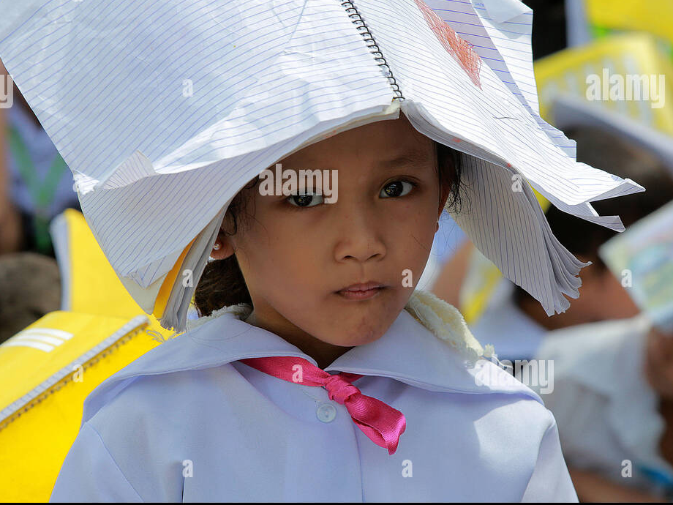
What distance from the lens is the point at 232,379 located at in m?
1.16

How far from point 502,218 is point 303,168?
26cm

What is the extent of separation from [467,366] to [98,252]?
2.40 feet

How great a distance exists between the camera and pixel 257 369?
1182mm

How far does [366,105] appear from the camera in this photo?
36.0 inches

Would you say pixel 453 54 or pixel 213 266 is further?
pixel 213 266

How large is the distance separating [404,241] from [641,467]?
5.00 ft

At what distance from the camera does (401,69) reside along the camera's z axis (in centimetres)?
97

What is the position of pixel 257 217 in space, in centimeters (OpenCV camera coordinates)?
(-8, -4, 113)

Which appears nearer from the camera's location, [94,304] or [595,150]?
[94,304]

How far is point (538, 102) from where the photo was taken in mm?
1202

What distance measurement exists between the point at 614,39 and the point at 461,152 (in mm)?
1911

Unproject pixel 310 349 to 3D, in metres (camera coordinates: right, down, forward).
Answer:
(-0.03, 0.11, 1.25)

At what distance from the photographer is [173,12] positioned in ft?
3.28

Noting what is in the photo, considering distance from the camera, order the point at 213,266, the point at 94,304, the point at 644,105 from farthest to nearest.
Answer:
the point at 644,105 → the point at 94,304 → the point at 213,266

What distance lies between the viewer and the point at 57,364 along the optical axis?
4.76 ft

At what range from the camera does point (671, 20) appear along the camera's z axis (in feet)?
11.2

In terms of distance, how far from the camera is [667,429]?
245 cm

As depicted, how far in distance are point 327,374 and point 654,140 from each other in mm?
1840

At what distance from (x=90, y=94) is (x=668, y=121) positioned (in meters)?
2.28

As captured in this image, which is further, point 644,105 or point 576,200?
point 644,105

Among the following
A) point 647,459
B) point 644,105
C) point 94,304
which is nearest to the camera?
point 94,304

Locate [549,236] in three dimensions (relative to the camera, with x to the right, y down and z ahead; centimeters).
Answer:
(23, -2, 118)
